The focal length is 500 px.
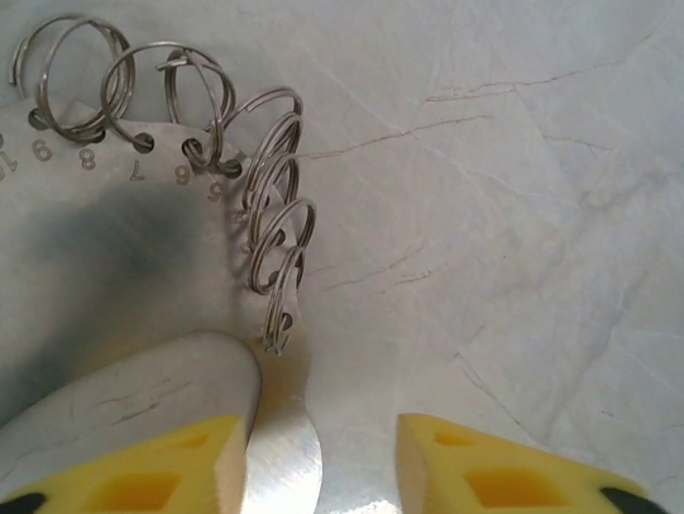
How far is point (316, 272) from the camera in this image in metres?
0.118

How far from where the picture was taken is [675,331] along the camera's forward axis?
0.168 m

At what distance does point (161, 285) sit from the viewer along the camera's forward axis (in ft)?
0.340

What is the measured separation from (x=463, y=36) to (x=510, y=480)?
0.110 m

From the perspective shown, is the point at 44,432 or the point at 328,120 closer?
the point at 44,432

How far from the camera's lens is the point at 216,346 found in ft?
0.357

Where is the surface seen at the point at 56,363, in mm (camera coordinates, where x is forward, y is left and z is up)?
(96, 57, -21)

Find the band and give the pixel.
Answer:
[280, 318]

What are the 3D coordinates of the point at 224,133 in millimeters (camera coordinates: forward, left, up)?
(109, 26, 27)

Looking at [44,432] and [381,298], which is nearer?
[44,432]

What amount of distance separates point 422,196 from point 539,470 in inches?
2.94

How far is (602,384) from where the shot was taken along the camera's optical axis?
156 millimetres

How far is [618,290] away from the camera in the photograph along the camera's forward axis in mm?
158

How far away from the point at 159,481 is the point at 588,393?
131 millimetres

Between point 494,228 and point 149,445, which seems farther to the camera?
point 494,228

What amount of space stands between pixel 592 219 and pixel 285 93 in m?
0.100

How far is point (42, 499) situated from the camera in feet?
0.202

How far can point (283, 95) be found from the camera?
0.375 ft
